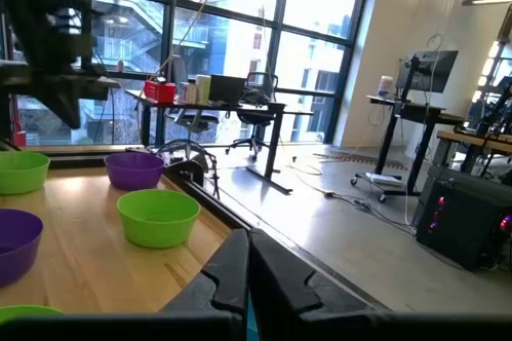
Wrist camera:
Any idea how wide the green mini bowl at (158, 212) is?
I'd say 10.0 cm.
